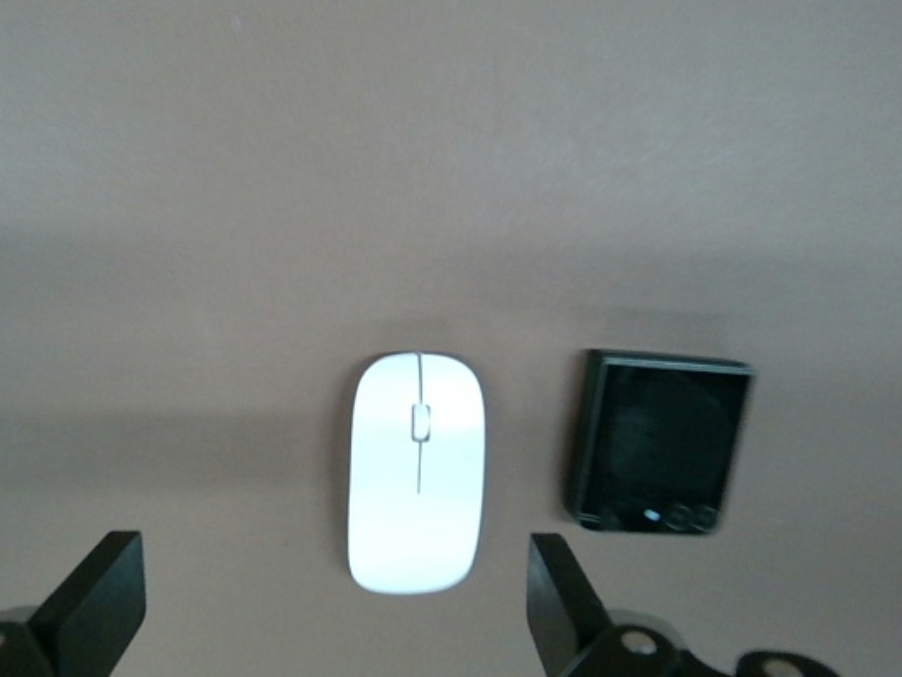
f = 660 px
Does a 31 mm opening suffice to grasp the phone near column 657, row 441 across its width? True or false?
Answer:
false
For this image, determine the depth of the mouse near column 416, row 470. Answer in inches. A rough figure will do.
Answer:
The camera is 11 in from the mouse near column 416, row 470.
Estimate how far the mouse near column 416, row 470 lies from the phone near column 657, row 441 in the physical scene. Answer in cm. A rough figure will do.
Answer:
Close to 11 cm.
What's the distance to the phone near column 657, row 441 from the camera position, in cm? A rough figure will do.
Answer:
The phone near column 657, row 441 sits about 29 cm away.
